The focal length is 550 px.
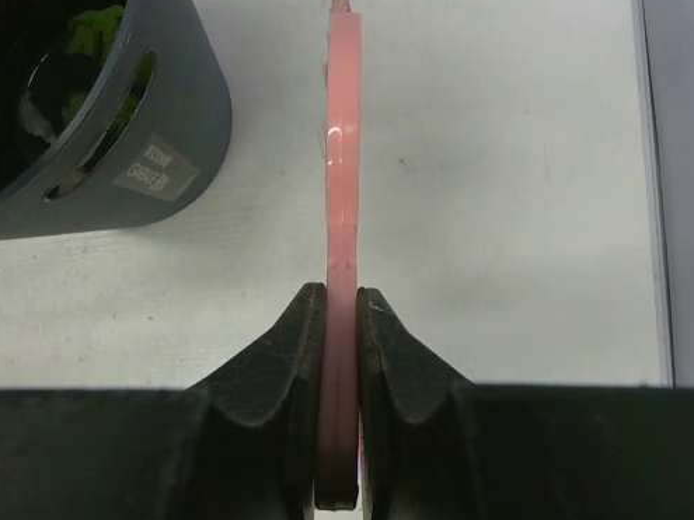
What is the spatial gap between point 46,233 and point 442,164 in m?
0.27

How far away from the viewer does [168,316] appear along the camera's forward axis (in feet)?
1.32

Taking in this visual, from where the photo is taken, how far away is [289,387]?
3.14 inches

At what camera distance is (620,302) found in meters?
0.41

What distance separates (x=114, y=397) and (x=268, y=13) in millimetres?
413

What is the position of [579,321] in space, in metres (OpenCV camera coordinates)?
(0.173, 0.045, 0.410)

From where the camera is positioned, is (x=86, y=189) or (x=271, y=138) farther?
(x=271, y=138)

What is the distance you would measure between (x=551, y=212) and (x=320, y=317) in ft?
1.09

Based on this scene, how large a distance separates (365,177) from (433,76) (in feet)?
0.30

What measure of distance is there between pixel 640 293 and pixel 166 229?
353mm

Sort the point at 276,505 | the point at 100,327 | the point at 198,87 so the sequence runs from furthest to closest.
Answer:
the point at 100,327 > the point at 198,87 > the point at 276,505

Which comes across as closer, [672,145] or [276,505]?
[276,505]

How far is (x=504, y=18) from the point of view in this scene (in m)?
0.40

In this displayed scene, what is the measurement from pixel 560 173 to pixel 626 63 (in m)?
0.10

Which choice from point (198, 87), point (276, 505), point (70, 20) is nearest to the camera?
point (276, 505)

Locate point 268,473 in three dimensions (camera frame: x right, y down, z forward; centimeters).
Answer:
(-0.7, 2.0, 5.3)

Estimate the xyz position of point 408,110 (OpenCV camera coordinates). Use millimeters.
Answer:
(46, -111, 402)

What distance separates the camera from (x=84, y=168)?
0.652 ft

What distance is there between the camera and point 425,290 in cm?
40.6

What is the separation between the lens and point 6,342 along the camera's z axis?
0.40 m

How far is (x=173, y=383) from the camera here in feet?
1.32

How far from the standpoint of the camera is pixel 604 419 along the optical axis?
1.29 inches
